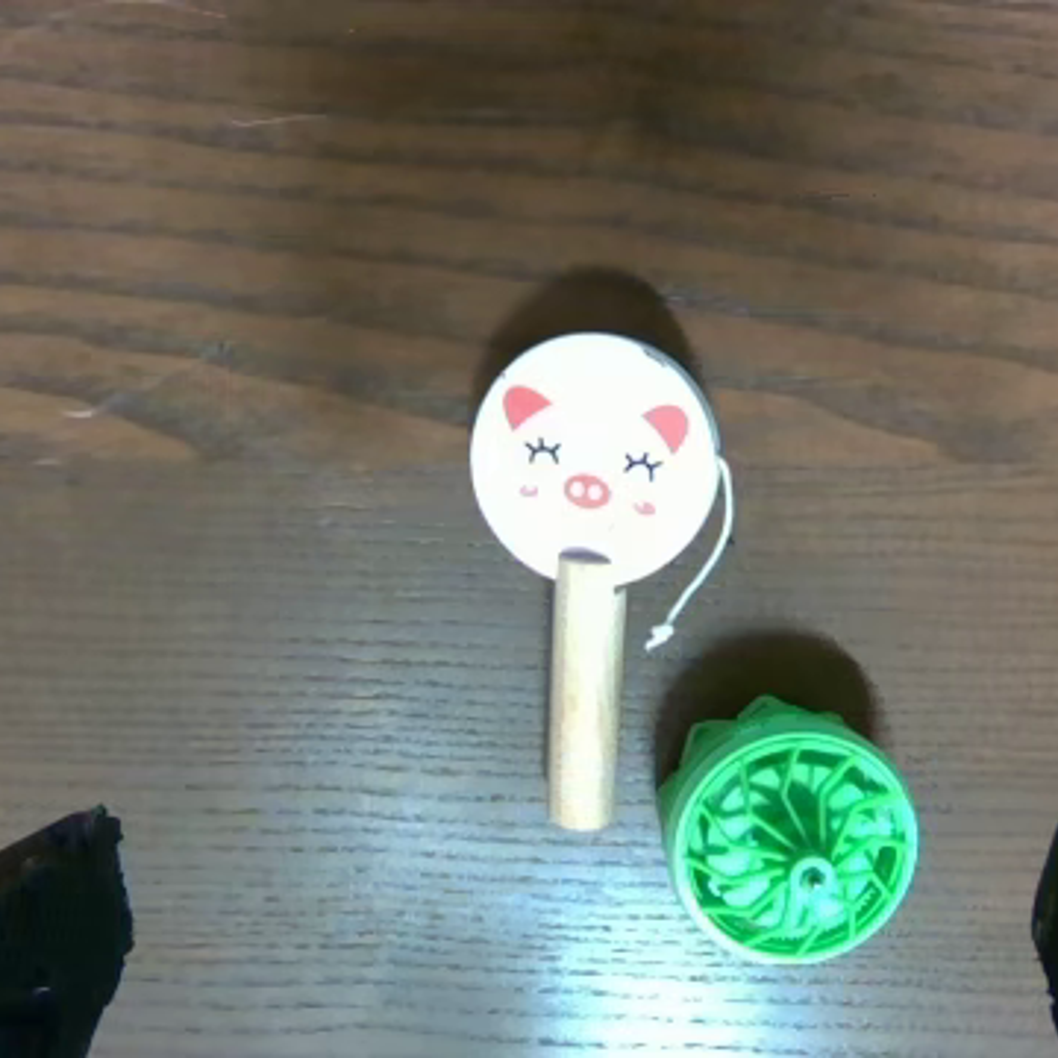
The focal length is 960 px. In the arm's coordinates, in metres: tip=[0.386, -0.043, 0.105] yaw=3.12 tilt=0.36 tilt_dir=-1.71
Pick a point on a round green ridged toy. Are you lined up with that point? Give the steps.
Round green ridged toy: at (786, 809)
Where the gripper would land: (539, 630)
Offset right in the image ≈ 0.049 m
Offset up in the image ≈ -0.031 m
Image right, in the arm's axes = (cos(yaw), sin(yaw)) = (cos(3.12), sin(3.12)) = (-1.000, 0.022)
Image up, in the arm's axes = (-sin(yaw), cos(yaw)) = (-0.022, -1.000)
Move = offset right × image right + offset up × image up = 0.049 × (-1.000, 0.022) + (-0.031) × (-0.022, -1.000) = (-0.048, 0.032) m
Target = tip + move = (0.386, -0.043) + (-0.048, 0.032) = (0.338, -0.011) m
Length of the move = √((-0.048)² + 0.032²) = 0.058 m
Lined up (within 0.02 m)? 0.058 ≥ 0.02, so no
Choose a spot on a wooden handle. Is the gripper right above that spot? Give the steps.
Wooden handle: at (592, 601)
Where the gripper would land: (539, 630)
Offset right in the image ≈ 0.010 m
Offset up in the image ≈ 0.010 m
Image right, in the arm's axes = (cos(yaw), sin(yaw)) = (cos(3.12), sin(3.12)) = (-1.000, 0.022)
Image up, in the arm's axes = (-sin(yaw), cos(yaw)) = (-0.022, -1.000)
Move = offset right × image right + offset up × image up = 0.010 × (-1.000, 0.022) + 0.010 × (-0.022, -1.000) = (-0.010, -0.010) m
Target = tip + move = (0.386, -0.043) + (-0.010, -0.010) = (0.376, -0.053) m
Length of the move = √((-0.010)² + (-0.010)²) = 0.014 m
Lined up (within 0.02 m)? 0.014 < 0.02, so yes
